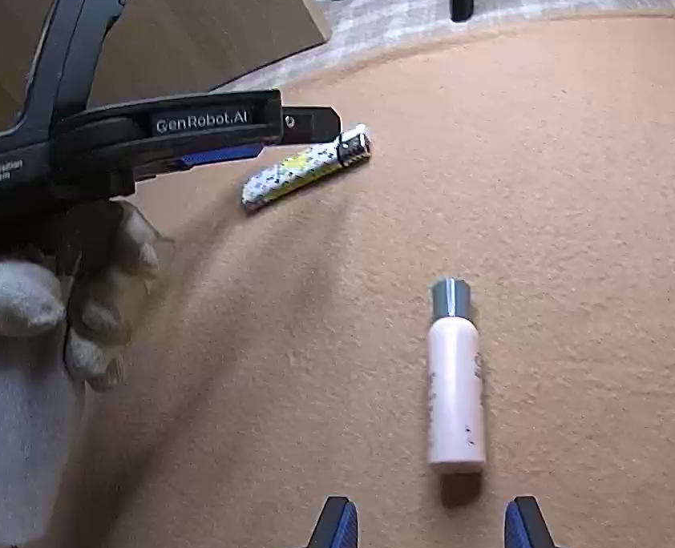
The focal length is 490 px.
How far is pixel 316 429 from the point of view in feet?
0.630

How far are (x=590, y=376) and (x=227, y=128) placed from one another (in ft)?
0.518

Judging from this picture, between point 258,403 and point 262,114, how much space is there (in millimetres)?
123

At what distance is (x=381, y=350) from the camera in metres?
0.193

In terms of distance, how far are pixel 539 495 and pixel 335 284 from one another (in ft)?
0.410

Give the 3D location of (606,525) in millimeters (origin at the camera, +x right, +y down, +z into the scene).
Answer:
(81, 74, 120)

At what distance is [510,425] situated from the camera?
152mm

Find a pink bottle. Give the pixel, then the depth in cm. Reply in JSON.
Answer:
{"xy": [454, 388], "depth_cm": 15.2}

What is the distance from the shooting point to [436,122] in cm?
24.2

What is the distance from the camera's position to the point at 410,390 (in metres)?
0.178

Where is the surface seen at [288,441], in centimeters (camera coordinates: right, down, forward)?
(-2.1, 6.8, 19.6)

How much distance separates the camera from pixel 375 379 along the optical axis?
0.188m

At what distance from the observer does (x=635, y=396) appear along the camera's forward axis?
0.134m

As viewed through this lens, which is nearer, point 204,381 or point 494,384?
point 494,384

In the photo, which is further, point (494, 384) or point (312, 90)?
point (312, 90)

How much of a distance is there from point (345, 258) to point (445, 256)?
49 millimetres

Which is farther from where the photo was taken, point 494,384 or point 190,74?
point 190,74

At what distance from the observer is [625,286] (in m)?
0.153
